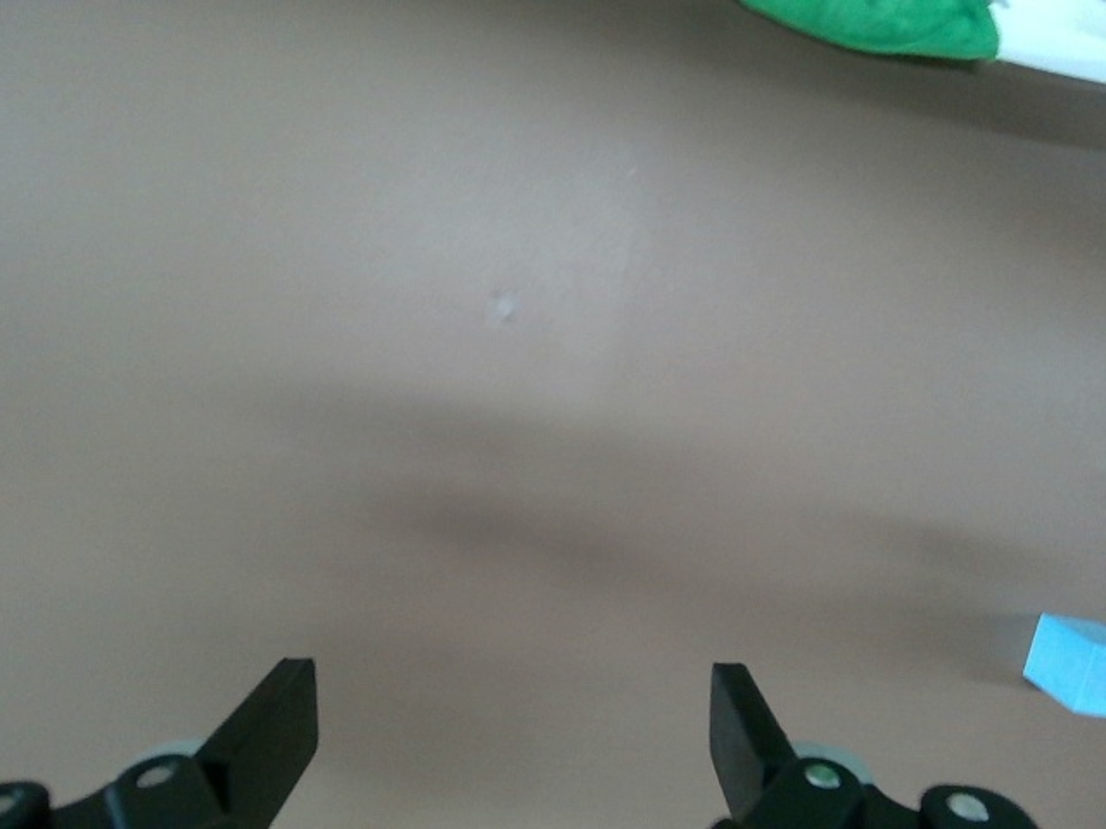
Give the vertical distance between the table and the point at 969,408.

0.0 centimeters

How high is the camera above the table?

54.1 centimeters

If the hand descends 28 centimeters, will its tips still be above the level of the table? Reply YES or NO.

YES

